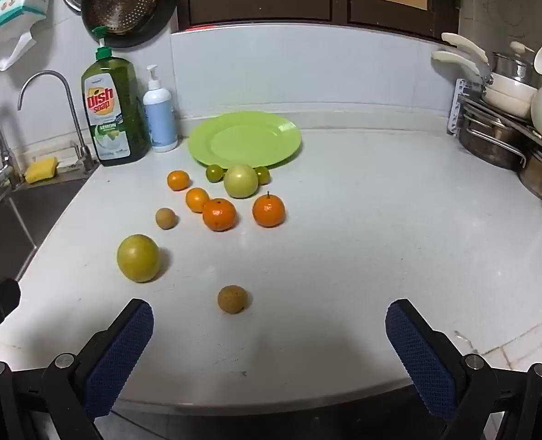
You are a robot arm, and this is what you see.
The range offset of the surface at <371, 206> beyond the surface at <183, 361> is 0.18 metres.
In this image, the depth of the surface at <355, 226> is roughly 0.35 metres.
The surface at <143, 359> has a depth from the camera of 0.21 metres.
